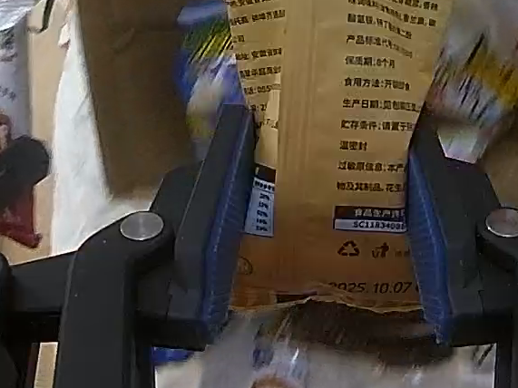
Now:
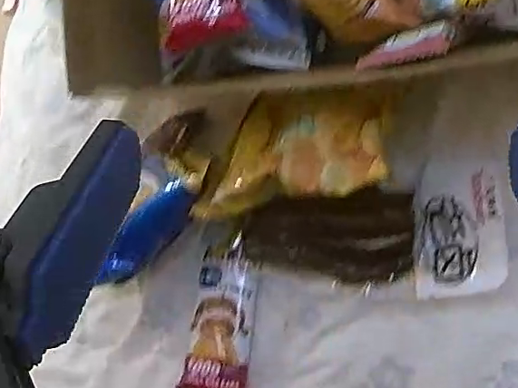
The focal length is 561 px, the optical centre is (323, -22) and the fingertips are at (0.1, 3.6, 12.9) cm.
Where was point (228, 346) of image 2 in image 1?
out of view
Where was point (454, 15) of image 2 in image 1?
[485, 123]
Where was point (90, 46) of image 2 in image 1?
[124, 141]
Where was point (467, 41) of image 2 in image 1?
[503, 134]
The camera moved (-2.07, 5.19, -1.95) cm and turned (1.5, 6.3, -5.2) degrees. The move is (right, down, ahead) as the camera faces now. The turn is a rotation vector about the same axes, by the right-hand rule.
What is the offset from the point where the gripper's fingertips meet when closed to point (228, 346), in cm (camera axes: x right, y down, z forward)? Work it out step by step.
Match in image 1: out of view, so can't triangulate
Estimated depth ≈ 23.7 cm
Right of the camera ≈ -4.8 cm
Down from the camera ≈ 18.7 cm
From the fingertips = (right, down, depth) − fingertips = (-4.8, 18.7, 23.7) − (0.1, 3.6, 12.9) = (-4.9, 15.1, 10.8) cm
If I closed now, would that point be between the fingertips? no
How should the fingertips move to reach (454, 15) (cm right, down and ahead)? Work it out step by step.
Match in image 1: (485, 123)
Lens distortion: noticeable, but triangulation still works here
With the camera's turn undone = (485, 123) rotated by (-1.5, -6.3, 5.2) degrees = (407, 146)
Parallax in y = 146 − 15 = 131 px
Pixels from centre = 146 − (-22) = 168 px
Depth = (focal length × move down − pixels from centre × move ahead) ÷ parallax = (561 × 5.19 − 168 × (-1.95)) ÷ 131 = (2911.59 − (-327.6)) ÷ 131 = 3239.19 ÷ 131 = 24.7 cm
Right of the camera = (x − centre x) × depth ÷ focal length = (454 − 323) × 24.7 ÷ 561 = 5.8 cm
Down from the camera = (y − centre y) × depth ÷ focal length = (15 − (-22)) × 24.7 ÷ 561 = 1.6 cm
From the fingertips = (right, down, depth) − fingertips = (5.8, 1.6, 24.7) − (0.1, 3.6, 12.9) = (5.7, -2.0, 11.8) cm
If I closed now, would that point be between the fingertips? no
